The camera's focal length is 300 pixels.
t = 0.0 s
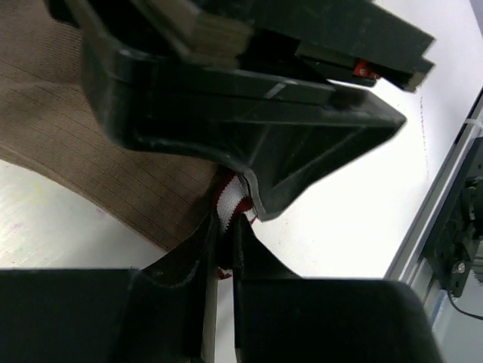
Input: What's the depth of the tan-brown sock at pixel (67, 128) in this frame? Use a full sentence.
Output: The tan-brown sock at pixel (67, 128) lies at roughly 129mm from the camera.
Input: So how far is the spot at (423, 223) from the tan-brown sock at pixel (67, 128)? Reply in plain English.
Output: Straight-line distance, the spot at (423, 223) to the tan-brown sock at pixel (67, 128): 306mm.
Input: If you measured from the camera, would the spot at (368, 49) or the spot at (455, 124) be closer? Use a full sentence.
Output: Of the spot at (455, 124) and the spot at (368, 49), the one nearer the lens is the spot at (368, 49).
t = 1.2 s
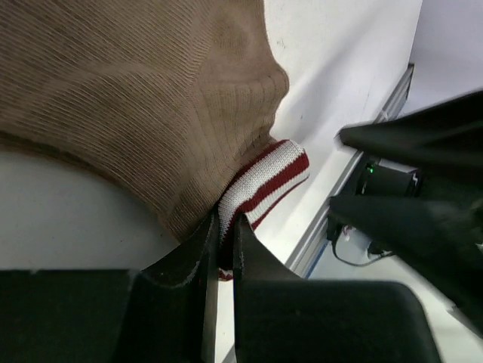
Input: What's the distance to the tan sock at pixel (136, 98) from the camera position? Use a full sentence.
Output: From the lens, the tan sock at pixel (136, 98) is about 85mm away.
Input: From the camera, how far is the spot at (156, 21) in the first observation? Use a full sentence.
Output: The spot at (156, 21) in the first observation is at a depth of 44mm.
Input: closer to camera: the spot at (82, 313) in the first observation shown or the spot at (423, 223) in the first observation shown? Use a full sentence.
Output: Of the spot at (82, 313) in the first observation shown and the spot at (423, 223) in the first observation shown, the lower depth value goes to the spot at (82, 313) in the first observation shown.
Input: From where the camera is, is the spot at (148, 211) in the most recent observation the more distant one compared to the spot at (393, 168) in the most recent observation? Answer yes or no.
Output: no
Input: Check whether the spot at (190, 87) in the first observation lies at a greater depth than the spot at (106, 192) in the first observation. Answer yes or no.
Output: no
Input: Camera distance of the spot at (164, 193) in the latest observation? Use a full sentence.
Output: In camera coordinates, the spot at (164, 193) in the latest observation has a depth of 106mm.
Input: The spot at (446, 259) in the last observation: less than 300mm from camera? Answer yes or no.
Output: yes
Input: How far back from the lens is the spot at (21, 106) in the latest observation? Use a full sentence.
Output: Measured from the camera, the spot at (21, 106) in the latest observation is 66mm away.
